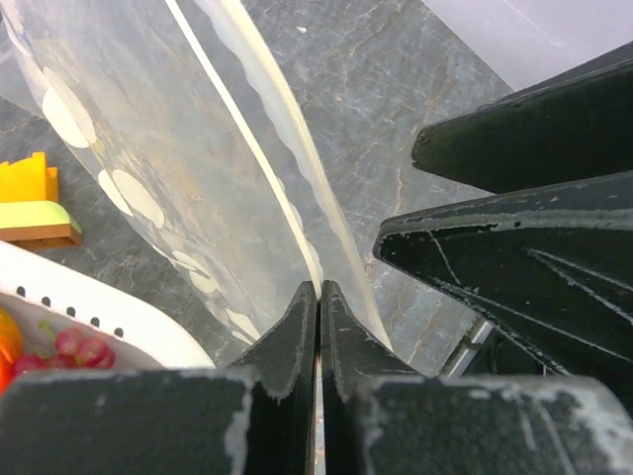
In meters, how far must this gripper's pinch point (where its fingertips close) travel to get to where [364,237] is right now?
0.260

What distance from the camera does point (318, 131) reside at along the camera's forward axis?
1.382 feet

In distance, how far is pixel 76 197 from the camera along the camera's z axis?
0.350m

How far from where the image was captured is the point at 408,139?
44.5 cm

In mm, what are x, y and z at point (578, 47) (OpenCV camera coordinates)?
(287, -208, 459)

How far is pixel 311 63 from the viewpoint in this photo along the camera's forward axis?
0.438 m

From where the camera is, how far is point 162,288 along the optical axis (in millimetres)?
349

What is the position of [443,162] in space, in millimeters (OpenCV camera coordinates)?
(41, -24, 136)

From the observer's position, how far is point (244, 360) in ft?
0.277

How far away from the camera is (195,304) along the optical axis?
1.157 feet

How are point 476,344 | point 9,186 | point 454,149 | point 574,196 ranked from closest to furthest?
point 574,196 < point 454,149 < point 9,186 < point 476,344

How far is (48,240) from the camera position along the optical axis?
0.323 meters

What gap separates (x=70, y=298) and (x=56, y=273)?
13mm

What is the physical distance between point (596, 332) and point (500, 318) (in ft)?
0.068

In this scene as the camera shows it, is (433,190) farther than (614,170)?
Yes

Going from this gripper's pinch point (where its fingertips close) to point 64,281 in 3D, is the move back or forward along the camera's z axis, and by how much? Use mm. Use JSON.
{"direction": "forward", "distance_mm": 49}

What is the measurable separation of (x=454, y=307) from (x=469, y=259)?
1.090 feet

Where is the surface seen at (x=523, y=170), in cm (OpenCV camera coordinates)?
(6.3, -2.0, 12.8)

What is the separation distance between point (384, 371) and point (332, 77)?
0.410m

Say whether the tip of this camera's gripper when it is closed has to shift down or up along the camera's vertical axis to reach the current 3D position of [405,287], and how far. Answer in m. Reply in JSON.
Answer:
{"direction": "down", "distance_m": 0.028}

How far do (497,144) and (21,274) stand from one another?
204mm

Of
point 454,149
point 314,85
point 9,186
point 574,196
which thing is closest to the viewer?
point 574,196

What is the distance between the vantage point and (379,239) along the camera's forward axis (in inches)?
4.32

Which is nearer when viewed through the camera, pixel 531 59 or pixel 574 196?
pixel 574 196

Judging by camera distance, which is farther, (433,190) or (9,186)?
(433,190)

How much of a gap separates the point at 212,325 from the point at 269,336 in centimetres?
27.0

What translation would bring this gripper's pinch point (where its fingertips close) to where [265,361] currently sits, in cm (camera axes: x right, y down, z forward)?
(-1.1, 0.5, -6.7)
